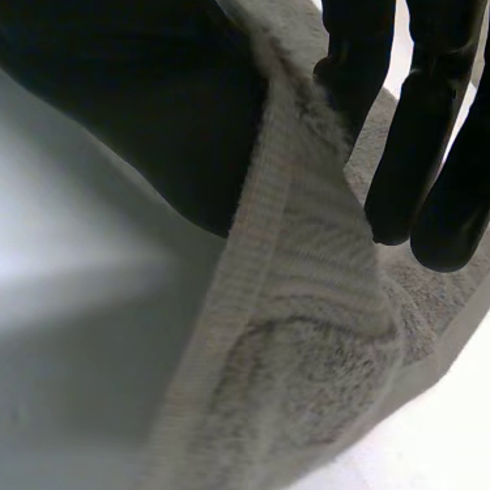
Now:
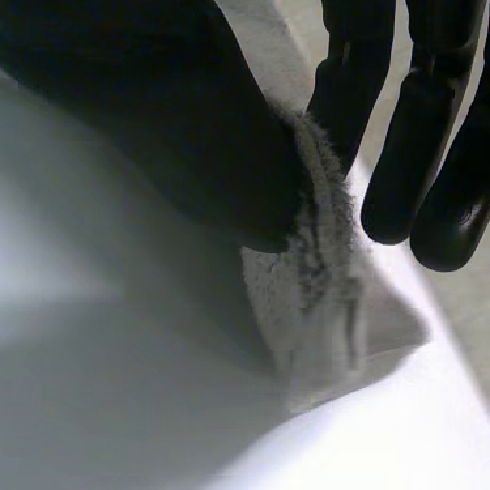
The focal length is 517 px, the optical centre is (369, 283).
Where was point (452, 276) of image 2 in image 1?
out of view
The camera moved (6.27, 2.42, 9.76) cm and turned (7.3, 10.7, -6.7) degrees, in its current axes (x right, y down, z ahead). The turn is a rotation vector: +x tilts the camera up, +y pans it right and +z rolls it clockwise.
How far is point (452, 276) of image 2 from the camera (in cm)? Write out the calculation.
Same point in image 1: out of view, so can't triangulate
Estimated depth ≈ 59.5 cm
